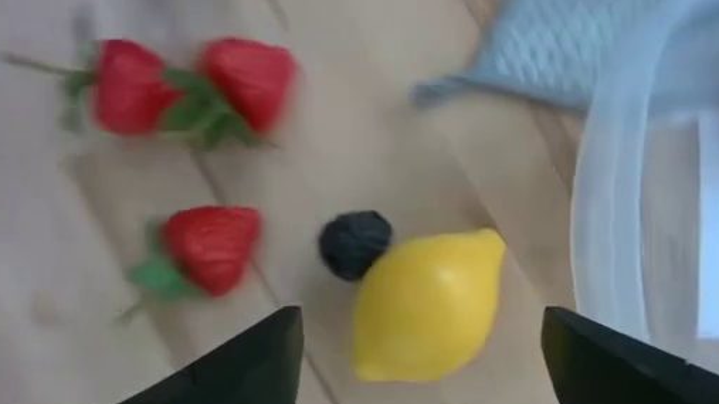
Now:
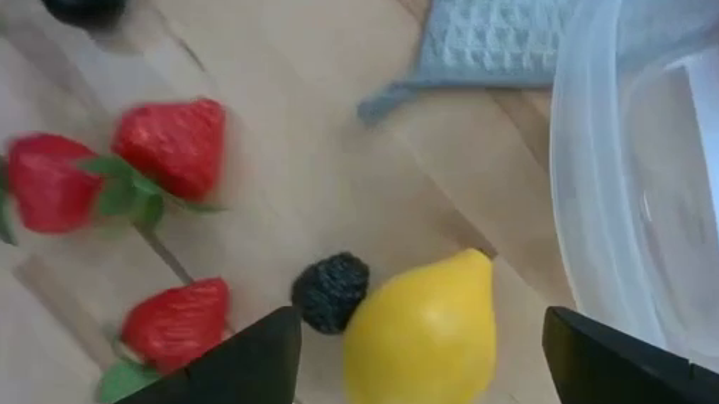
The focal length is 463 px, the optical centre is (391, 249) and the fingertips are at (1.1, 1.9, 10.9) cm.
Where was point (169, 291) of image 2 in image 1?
[211, 206]
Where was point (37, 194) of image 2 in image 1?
[116, 91]
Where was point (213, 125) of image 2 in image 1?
[282, 70]
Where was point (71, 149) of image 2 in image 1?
[157, 61]
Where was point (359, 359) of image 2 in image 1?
[371, 307]
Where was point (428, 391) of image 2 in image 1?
[428, 344]
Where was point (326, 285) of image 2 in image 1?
[355, 232]
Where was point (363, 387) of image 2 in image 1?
[372, 327]
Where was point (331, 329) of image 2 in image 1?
[350, 276]
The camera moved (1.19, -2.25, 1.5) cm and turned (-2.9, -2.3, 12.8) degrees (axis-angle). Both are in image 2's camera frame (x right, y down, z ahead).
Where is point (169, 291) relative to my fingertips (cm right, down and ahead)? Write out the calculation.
Same point in image 1: (211, 206)
Lens distortion: small
Corrected for the turn = (211, 206) rotated by (2.9, 2.3, -12.8) degrees = (224, 222)
Disparity in y = 222 - 291 = -69 px
Pixels from centre = 222 - 249 = -27 px
Depth = (focal length * move down - pixels from centre * move ahead) / disparity = (463 * (-2.25) - (-27) * 1.5) / (-69) = (-1041.75 - (-40.5)) / (-69) = -1001.25 / (-69) = 14.5 cm
Right of the camera = (x - centre x) * depth / focal length = (169 - 391) * 14.5 / 463 = -7.0 cm
Down from the camera = (y - centre y) * depth / focal length = (291 - 249) * 14.5 / 463 = 1.3 cm
Offset = (right, down, depth) - fingertips = (-7.0, 1.3, 14.5) - (1.1, 1.9, 10.9) = (-8.1, -0.6, 3.6) cm
Between the fingers? no
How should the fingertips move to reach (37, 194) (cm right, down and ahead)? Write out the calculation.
Same point in image 1: (116, 91)
Lens distortion: small
Corrected for the turn = (116, 91) rotated by (2.9, 2.3, -12.8) degrees = (106, 132)
Disparity in x = 106 - 37 = 69 px
Pixels from centre = 106 - 391 = -285 px
Depth = (focal length * move right - pixels from centre * move ahead) / disparity = (463 * 1.19 - (-285) * 1.5) / 69 = (550.97 - (-427.5)) / 69 = 978.47 / 69 = 14.2 cm
Right of the camera = (x - centre x) * depth / focal length = (37 - 391) * 14.2 / 463 = -10.9 cm
Down from the camera = (y - centre y) * depth / focal length = (194 - 249) * 14.2 / 463 = -1.7 cm
Offset = (right, down, depth) - fingertips = (-10.9, -1.7, 14.2) - (1.1, 1.9, 10.9) = (-12.0, -3.6, 3.3) cm
Between the fingers? no
